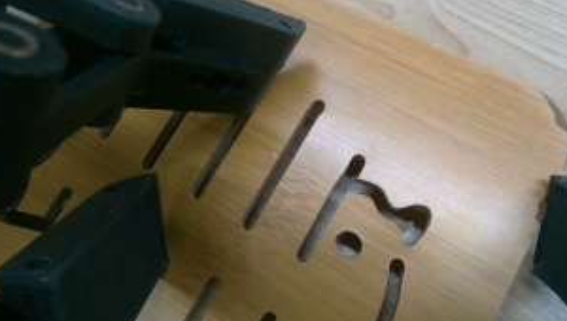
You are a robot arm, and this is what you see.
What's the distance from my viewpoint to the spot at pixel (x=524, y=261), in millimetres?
95 mm or so.
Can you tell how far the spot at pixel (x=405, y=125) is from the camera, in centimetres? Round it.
Roughly 9 cm from the viewpoint.
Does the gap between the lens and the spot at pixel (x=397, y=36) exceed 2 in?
yes
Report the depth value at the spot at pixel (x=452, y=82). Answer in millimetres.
Its depth is about 90 mm.
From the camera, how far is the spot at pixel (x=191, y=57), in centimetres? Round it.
Its depth is about 7 cm.
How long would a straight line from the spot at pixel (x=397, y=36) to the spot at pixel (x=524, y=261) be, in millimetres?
Somewhere around 62 mm.
